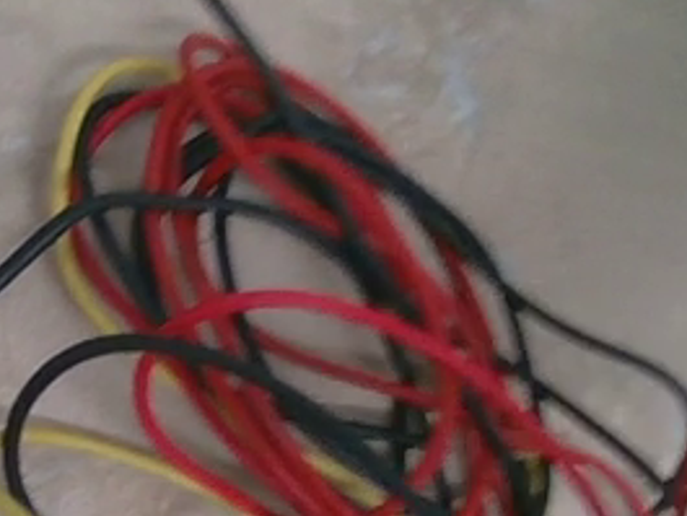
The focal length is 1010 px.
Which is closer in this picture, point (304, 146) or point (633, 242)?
point (304, 146)

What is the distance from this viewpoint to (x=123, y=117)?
20.1 cm

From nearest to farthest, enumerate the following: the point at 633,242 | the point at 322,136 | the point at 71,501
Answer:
the point at 71,501 → the point at 322,136 → the point at 633,242

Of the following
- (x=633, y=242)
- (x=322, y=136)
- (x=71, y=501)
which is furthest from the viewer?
(x=633, y=242)

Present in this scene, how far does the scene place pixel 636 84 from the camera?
1.003 ft

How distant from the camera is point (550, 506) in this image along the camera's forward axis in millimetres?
262

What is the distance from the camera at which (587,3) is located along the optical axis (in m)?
0.298

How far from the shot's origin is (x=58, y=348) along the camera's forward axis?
0.189 meters

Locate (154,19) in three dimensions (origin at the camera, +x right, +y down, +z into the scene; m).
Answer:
(-0.040, -0.050, 0.215)

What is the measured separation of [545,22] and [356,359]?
0.364 ft

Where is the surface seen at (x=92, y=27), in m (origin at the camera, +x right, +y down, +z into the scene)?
(-0.051, -0.047, 0.205)

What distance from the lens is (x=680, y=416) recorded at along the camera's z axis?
29.6 centimetres

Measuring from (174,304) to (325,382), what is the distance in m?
0.048

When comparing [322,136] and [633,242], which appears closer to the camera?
[322,136]

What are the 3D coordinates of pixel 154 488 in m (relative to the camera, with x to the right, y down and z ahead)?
(-0.038, 0.046, 0.197)

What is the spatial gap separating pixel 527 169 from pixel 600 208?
0.027 m

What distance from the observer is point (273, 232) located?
0.735 feet

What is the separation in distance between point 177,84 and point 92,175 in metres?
0.025

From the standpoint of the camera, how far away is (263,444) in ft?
0.623

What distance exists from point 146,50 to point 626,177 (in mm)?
145

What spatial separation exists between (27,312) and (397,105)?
10.7 cm

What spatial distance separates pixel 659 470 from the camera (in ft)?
0.944
